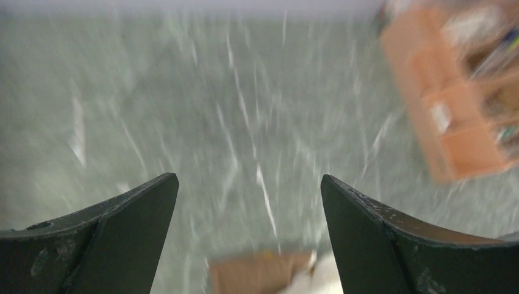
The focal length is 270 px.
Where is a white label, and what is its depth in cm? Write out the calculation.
Pixel: (440, 113)
Edges: (436, 104), (447, 128)
Apparent size = sqrt((447 - 436)^2 + (128 - 104)^2) = 26 px
Actual size ≈ 4.9 cm
Depth = focal length * actual size / apparent size = 270 * 4.9 / 26 = 50.9 cm
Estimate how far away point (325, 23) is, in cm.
52.4
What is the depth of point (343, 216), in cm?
11.1
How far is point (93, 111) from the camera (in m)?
0.344
